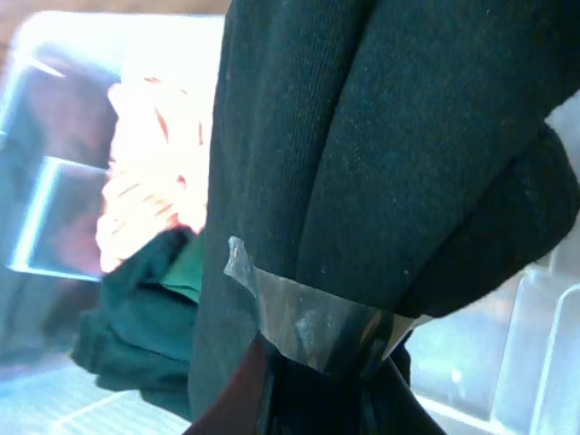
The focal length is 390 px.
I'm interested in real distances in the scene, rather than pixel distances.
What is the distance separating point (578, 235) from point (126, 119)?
0.333 metres

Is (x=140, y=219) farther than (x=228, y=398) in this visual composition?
Yes

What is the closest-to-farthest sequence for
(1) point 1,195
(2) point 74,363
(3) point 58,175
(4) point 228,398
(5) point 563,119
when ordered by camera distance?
(4) point 228,398 → (5) point 563,119 → (1) point 1,195 → (3) point 58,175 → (2) point 74,363

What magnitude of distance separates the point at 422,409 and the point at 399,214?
34 mm

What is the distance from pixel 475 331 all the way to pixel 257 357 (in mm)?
228

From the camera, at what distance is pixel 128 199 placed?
0.324 m

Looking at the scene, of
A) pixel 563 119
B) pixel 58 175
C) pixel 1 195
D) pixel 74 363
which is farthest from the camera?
pixel 74 363

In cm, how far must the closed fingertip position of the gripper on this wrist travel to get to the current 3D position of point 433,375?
20.4

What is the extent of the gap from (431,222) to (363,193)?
0.014 metres

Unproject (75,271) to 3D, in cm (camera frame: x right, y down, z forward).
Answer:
(-17.7, 4.5, 33.8)

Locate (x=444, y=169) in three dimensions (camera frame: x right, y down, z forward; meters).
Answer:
(0.029, -0.009, 0.071)

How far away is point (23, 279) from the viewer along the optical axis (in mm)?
309

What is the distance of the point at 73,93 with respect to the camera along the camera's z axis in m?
0.308

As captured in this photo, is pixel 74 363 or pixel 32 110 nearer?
pixel 32 110

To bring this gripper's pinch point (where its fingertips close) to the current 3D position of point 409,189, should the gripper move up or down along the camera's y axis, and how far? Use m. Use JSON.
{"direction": "up", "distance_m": 0.040}

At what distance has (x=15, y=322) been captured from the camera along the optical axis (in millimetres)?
307

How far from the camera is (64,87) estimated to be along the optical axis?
0.302 meters

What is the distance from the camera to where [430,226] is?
0.074 meters

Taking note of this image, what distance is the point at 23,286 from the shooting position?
309 millimetres

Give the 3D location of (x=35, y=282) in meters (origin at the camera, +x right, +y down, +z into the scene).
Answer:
(-0.195, 0.050, 0.315)

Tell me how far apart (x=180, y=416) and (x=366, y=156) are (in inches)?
10.79

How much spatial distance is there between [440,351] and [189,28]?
0.257 m

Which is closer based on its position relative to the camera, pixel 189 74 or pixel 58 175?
pixel 189 74

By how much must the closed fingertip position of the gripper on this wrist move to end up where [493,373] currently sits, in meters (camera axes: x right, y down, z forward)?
(0.127, 0.068, 0.152)

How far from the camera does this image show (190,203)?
1.004ft

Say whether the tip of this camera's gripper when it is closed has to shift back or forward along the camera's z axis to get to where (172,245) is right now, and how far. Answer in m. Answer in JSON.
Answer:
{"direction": "forward", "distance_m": 0.194}

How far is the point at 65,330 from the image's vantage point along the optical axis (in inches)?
13.46
